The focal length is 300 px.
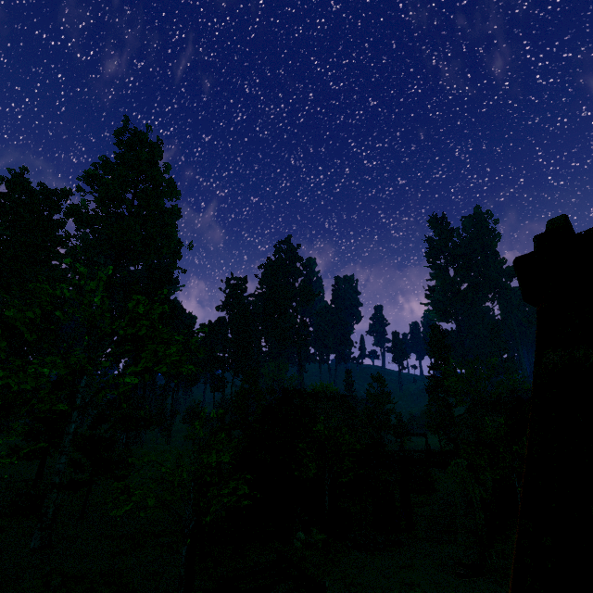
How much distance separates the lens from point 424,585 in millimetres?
11047

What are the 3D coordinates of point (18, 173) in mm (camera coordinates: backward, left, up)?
(-44531, 41818, 18439)

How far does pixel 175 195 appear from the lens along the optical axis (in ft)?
185

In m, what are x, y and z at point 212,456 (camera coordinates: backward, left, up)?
(-8.74, 2.47, -4.71)

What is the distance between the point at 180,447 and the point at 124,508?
4764 cm

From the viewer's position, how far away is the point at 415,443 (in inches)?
2584

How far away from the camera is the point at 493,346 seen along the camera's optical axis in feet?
255

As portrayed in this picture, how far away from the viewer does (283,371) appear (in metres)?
72.9

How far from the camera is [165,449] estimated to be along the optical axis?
133 ft

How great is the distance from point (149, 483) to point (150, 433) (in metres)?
46.6

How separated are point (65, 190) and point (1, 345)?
44.9 m

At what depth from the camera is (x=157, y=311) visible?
16.1m

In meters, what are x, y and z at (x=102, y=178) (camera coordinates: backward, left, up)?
(-46.72, 30.59, 18.61)

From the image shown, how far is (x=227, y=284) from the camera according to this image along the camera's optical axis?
75.0m

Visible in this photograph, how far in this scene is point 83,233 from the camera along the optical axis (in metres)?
63.5
